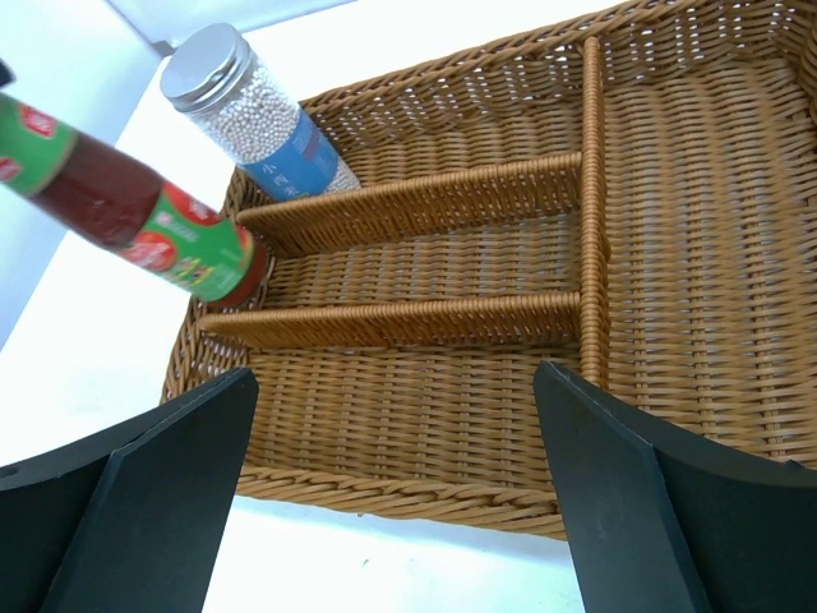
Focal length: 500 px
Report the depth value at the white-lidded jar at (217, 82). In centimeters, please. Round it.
It's about 28 cm away.
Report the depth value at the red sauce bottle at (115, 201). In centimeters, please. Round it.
It's about 25 cm away.
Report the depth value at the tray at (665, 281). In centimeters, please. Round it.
It's about 27 cm away.
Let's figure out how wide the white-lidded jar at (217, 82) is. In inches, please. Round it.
Looks like 2 in.
